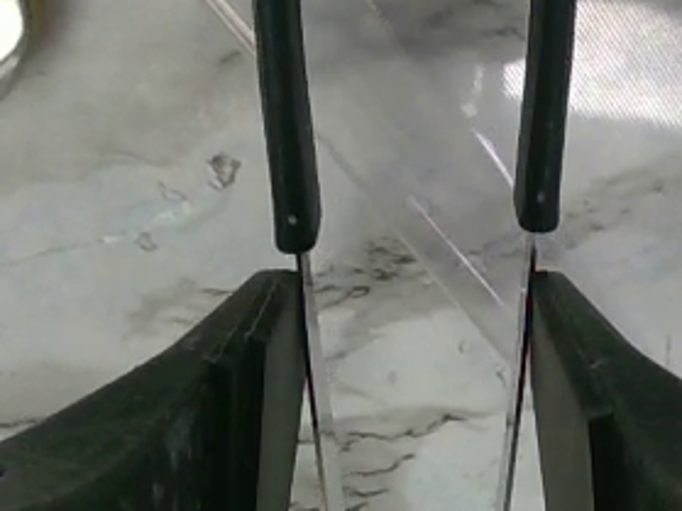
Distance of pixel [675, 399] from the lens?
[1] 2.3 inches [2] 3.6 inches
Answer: [2]
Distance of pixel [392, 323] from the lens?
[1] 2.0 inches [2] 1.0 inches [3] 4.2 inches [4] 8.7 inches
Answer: [4]
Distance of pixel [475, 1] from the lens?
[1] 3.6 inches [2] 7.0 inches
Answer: [2]
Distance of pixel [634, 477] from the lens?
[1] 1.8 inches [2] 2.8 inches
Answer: [2]
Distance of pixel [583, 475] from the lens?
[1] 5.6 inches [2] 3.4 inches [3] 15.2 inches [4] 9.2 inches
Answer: [2]
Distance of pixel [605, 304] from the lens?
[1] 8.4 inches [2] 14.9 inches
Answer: [1]
